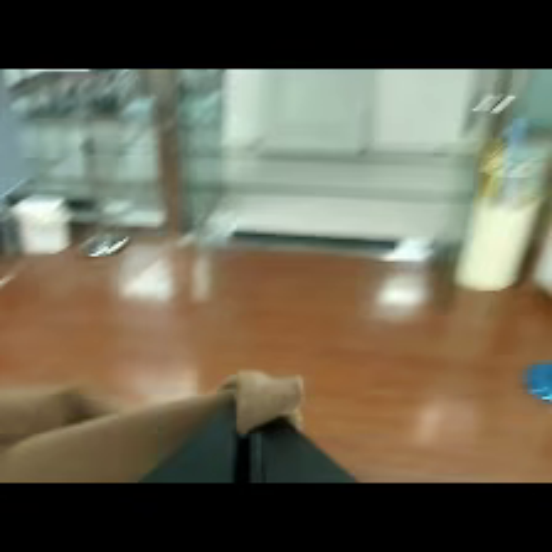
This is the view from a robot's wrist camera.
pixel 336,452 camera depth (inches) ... 37.6
